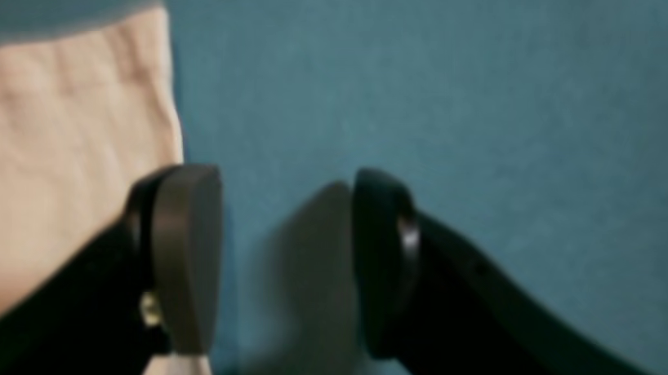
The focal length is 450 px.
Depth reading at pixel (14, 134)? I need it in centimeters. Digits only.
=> 12.3
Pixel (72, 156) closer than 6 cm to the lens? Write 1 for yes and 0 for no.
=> 0
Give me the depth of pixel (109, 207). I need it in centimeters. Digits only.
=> 12.3
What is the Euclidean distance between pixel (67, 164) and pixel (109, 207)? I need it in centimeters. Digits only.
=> 1.8
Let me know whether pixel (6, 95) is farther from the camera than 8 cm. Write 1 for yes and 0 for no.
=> 1
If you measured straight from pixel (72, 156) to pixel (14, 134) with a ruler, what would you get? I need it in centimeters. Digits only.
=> 1.9
